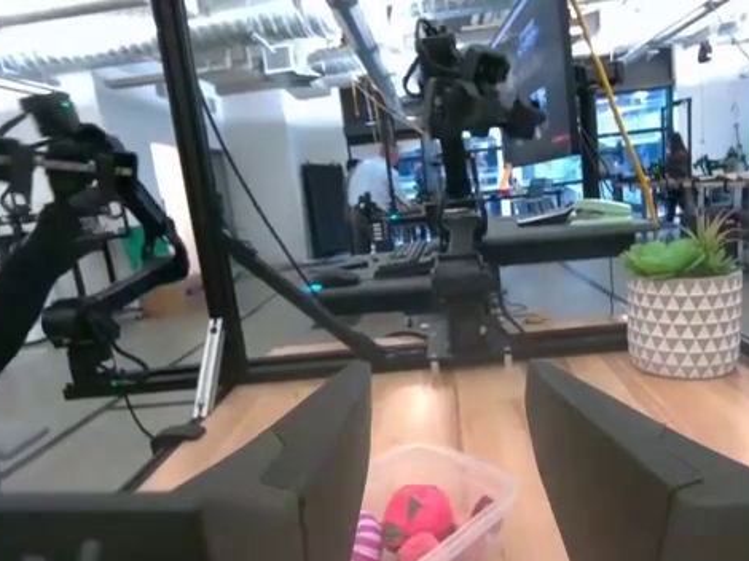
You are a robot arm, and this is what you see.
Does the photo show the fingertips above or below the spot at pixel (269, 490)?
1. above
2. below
1
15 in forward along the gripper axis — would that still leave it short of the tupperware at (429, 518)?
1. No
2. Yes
1
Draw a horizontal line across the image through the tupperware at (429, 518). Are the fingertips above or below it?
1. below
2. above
2
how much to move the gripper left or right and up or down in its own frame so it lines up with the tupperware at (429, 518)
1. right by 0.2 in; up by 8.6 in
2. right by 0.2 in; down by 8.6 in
2
